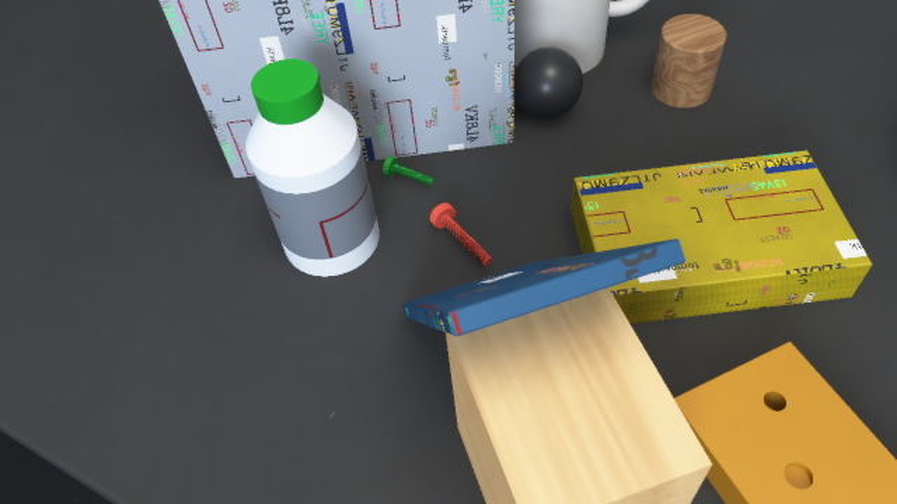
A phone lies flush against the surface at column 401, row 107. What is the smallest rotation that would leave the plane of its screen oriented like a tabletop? 90°
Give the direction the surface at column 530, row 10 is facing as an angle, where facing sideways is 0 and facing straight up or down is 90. 0°
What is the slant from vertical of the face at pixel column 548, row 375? 90°
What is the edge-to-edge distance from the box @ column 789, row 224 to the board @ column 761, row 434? 3.0 cm
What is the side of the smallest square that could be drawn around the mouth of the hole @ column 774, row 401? 0.9 cm
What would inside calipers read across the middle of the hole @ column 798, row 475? 1.1 cm
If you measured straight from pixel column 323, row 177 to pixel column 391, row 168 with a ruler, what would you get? 9.8 cm
